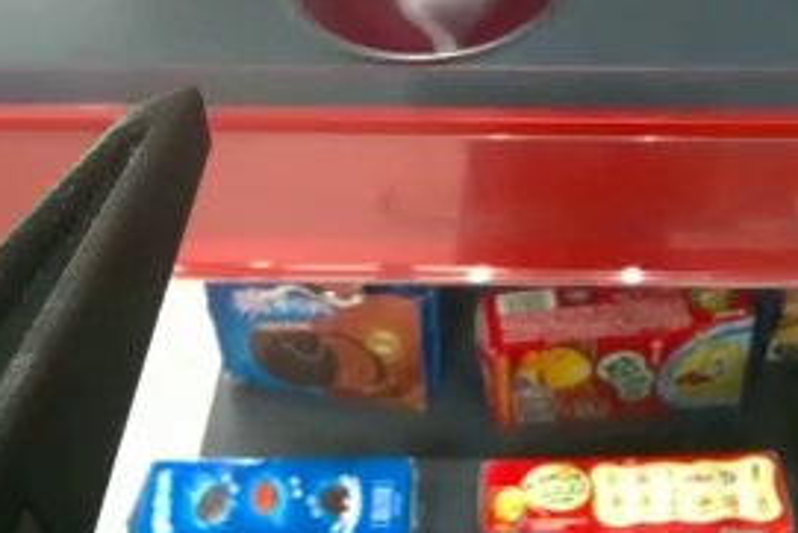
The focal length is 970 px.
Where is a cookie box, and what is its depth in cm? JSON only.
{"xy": [611, 525], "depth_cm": 41.3}
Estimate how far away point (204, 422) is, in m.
0.538
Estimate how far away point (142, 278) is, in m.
0.107
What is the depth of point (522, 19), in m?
0.184
